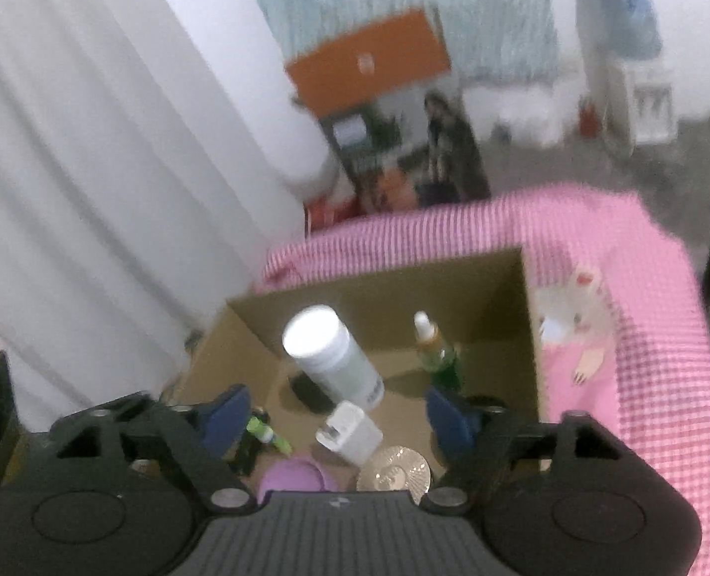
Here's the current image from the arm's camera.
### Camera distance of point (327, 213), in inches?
56.2 in

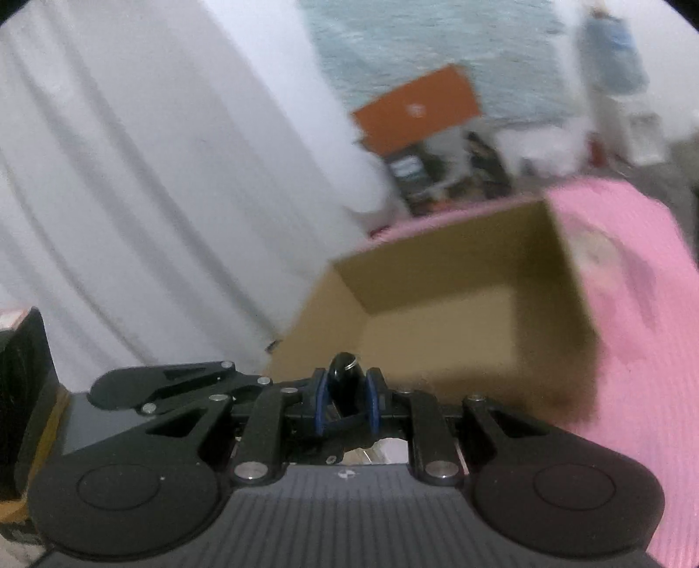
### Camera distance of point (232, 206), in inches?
51.8 in

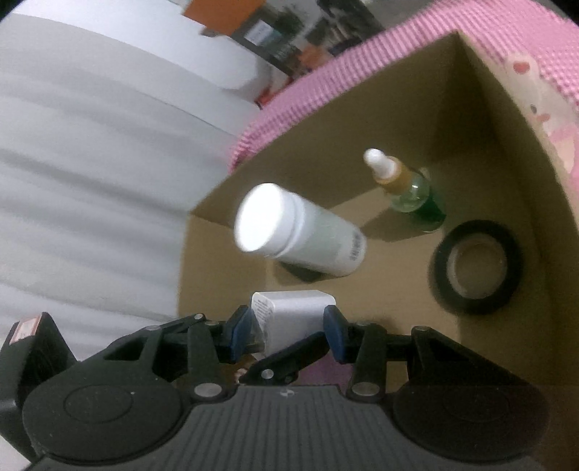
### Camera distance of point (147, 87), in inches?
40.8 in

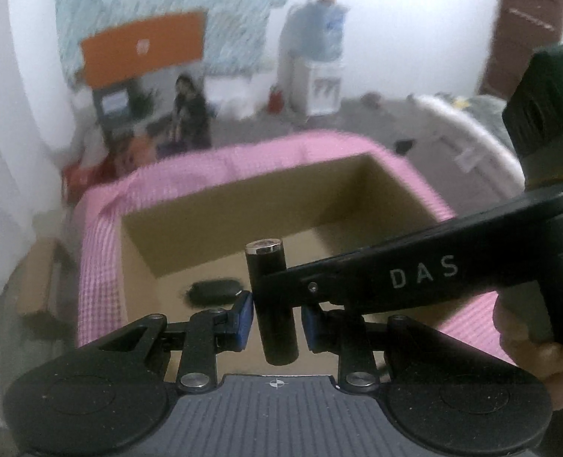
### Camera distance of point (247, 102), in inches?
62.2 in

